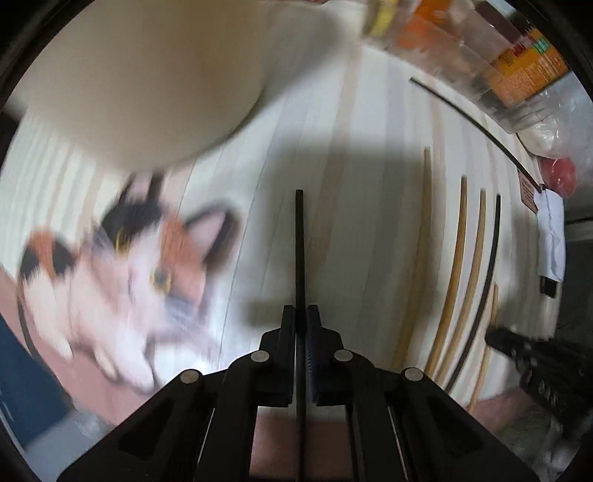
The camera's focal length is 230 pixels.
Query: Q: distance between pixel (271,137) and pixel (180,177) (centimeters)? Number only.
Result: 6.7
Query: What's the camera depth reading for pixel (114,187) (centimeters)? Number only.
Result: 12.5
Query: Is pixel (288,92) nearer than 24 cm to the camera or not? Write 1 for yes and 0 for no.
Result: 1
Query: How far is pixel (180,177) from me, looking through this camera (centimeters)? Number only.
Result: 13.1
